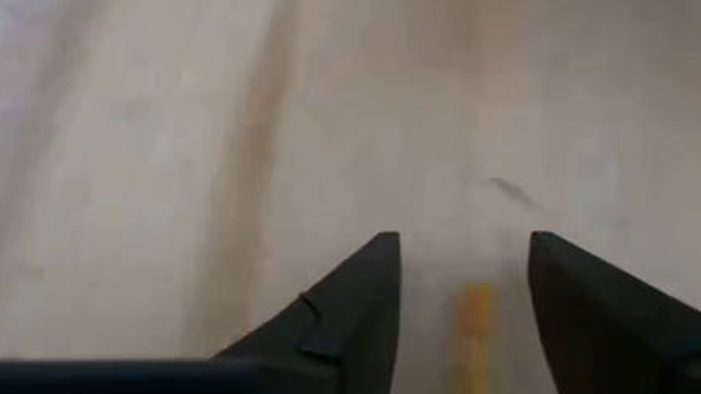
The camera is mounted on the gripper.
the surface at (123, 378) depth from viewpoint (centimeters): 3.7
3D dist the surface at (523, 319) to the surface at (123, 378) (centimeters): 8.7
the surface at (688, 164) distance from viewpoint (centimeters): 11.7
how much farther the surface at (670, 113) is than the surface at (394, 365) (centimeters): 2.6
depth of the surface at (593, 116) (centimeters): 12.0
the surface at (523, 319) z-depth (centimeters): 10.6
